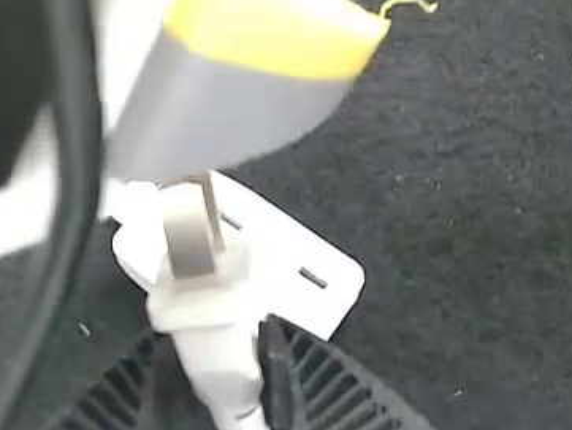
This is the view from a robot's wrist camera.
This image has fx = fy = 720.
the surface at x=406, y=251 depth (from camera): 7 in
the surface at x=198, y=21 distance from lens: 3 in
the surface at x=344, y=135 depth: 7 in
